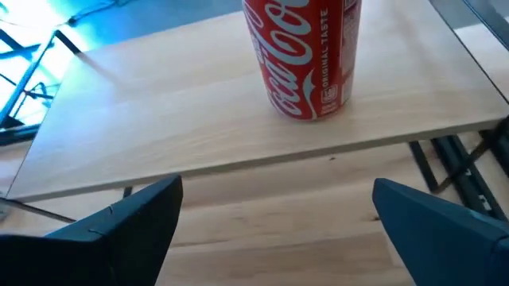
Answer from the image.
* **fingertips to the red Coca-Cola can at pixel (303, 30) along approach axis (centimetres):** 4.4
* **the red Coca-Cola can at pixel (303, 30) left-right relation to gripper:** right
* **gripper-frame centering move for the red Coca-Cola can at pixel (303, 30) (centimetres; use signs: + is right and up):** (1.1, 6.3)
